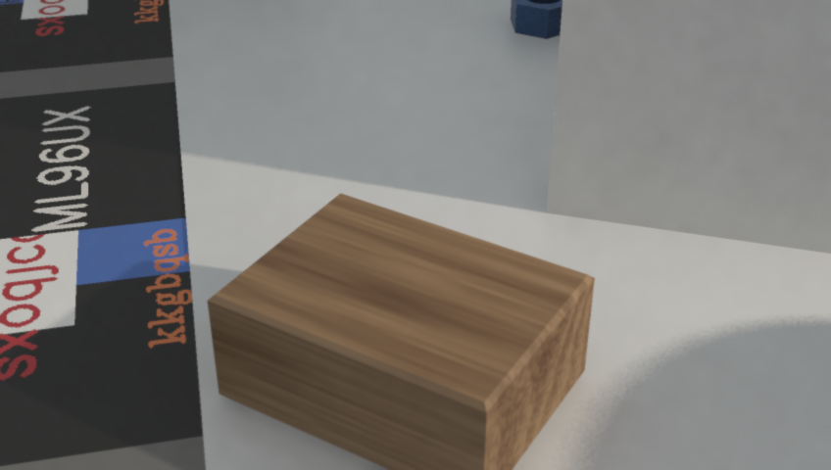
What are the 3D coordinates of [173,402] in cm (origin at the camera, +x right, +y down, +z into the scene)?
(-4.8, 3.3, 22.9)

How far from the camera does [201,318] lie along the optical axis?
9.85 inches

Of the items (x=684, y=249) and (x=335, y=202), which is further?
(x=684, y=249)

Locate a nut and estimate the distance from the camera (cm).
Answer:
(536,18), 36.8 cm

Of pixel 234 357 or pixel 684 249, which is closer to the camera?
pixel 234 357

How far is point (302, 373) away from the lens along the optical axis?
0.211 metres

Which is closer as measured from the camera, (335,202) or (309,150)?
(335,202)

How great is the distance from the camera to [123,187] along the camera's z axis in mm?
296

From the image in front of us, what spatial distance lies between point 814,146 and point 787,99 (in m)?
0.013

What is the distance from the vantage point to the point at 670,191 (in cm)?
27.3

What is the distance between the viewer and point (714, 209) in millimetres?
272

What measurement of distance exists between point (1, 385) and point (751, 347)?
155 mm

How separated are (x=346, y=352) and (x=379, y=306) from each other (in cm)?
1.3

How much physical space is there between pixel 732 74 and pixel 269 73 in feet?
0.493

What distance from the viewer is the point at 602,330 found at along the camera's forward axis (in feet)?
0.810

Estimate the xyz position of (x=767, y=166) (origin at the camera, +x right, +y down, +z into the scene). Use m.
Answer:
(0.081, -0.016, 0.263)

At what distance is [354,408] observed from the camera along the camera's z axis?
208mm

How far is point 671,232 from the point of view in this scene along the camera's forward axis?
278 millimetres
